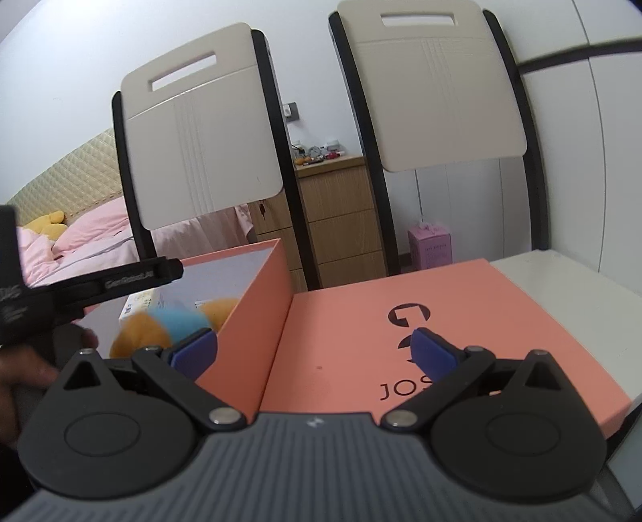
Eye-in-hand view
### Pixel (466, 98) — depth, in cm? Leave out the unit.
40.7

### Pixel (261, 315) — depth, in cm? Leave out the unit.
30.2

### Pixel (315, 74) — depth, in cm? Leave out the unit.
114.8

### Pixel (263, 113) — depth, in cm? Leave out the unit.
44.2

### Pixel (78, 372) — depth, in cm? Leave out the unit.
6.4

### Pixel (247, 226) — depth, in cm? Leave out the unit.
112.9

